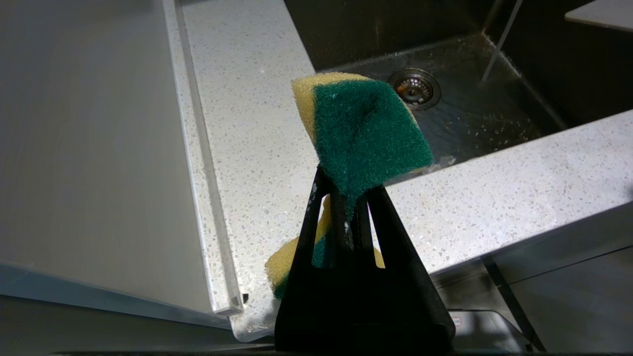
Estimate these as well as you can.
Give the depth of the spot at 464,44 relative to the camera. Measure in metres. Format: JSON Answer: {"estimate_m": 0.766}
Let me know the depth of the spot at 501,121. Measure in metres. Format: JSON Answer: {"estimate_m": 0.665}
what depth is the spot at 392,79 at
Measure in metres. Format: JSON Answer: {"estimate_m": 0.724}
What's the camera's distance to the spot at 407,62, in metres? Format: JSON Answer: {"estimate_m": 0.746}
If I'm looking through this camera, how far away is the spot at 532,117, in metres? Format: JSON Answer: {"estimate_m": 0.665}
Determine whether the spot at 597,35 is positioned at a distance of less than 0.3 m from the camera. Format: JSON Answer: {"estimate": false}
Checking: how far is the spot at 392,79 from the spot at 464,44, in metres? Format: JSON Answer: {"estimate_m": 0.213}
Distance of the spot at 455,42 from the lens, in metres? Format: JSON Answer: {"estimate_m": 0.767}
